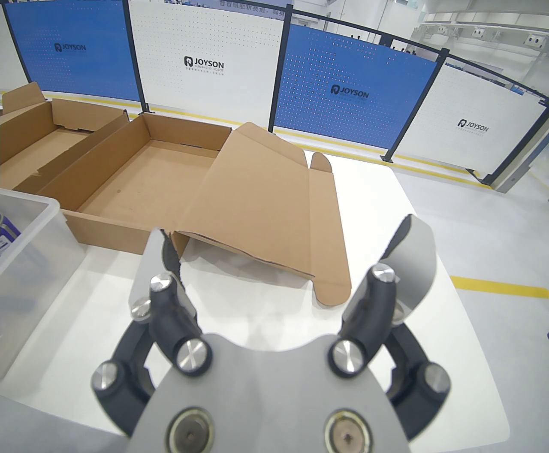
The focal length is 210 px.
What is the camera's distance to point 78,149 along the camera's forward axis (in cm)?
35.6

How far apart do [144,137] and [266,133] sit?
292 mm

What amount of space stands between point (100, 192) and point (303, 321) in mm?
414

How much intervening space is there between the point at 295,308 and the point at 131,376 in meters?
0.244

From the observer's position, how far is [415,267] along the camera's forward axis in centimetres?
7.5

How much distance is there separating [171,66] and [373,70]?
203.0cm

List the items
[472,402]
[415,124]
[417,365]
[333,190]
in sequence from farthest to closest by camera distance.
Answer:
1. [415,124]
2. [333,190]
3. [472,402]
4. [417,365]

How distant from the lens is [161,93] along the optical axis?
2.239 m

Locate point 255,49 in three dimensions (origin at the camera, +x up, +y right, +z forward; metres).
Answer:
(1.605, -0.173, 1.885)

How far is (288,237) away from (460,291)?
1.646 meters

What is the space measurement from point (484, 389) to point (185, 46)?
2.773 m

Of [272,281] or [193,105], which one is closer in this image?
[272,281]

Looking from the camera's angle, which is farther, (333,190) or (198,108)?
(198,108)

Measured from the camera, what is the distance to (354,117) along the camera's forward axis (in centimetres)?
225.6

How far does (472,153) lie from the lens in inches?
91.80

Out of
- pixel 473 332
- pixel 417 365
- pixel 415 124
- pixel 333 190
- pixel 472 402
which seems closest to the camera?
pixel 417 365

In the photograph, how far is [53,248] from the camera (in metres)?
0.209

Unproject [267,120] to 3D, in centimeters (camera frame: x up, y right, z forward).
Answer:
(114.1, -6.6, 237.5)

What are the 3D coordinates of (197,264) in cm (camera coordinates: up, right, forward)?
(-6.9, -11.2, 30.3)

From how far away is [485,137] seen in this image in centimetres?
217.3

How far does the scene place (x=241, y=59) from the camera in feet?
6.410

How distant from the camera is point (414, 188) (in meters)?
2.098

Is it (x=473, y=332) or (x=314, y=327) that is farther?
(x=473, y=332)
